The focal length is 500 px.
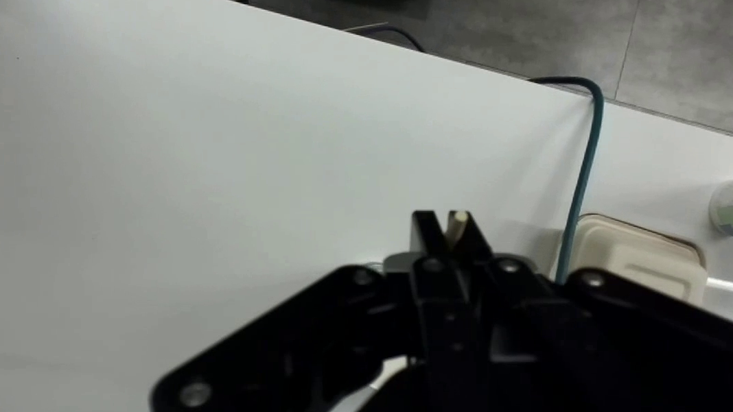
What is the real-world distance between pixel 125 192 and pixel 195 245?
74 mm

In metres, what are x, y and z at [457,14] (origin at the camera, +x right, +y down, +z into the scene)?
(0.237, -0.503, 1.316)

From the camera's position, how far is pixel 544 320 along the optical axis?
0.328 feet

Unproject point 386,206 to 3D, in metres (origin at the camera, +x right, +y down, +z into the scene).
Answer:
(0.018, 0.000, 0.468)

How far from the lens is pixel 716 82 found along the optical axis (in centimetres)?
148.8

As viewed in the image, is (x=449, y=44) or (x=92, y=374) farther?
(x=449, y=44)

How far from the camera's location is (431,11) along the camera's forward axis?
1.302 m

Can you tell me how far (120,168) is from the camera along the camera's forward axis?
0.420 meters

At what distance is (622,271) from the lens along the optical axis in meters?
0.442

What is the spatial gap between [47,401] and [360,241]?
1.003 ft

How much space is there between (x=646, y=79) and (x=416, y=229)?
154.6cm

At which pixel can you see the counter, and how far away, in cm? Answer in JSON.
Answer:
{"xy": [180, 172], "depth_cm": 43.0}

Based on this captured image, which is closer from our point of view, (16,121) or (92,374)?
(16,121)

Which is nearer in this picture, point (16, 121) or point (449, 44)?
point (16, 121)

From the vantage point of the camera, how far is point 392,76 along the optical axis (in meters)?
0.458

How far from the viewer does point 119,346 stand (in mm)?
437

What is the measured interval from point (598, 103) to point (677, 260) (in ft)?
0.524

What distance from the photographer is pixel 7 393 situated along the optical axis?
1.391 ft
